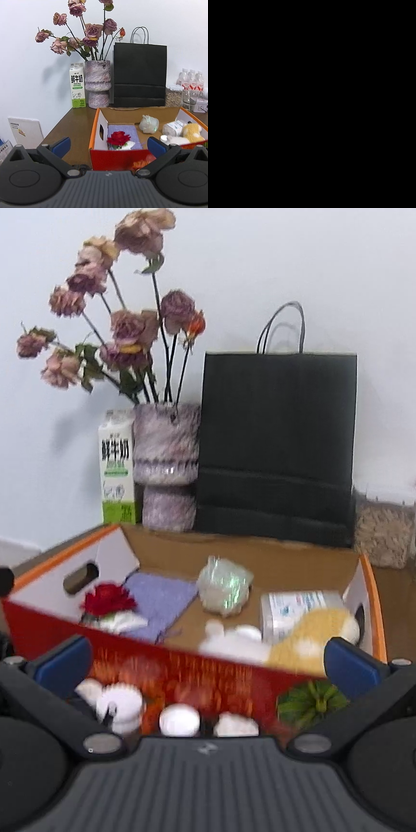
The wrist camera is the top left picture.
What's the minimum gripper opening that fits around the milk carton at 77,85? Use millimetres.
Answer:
That'd be about 72 mm.
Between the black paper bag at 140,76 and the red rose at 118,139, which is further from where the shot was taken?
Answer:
The black paper bag is farther.
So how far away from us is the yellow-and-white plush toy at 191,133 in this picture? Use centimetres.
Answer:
Its depth is about 27.3 cm.
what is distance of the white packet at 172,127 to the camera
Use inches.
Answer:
The white packet at 172,127 sits about 13.4 in away.
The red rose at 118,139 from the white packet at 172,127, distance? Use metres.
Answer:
0.179 m or so.
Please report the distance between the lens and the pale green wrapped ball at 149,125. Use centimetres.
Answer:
It's 36.4 cm away.
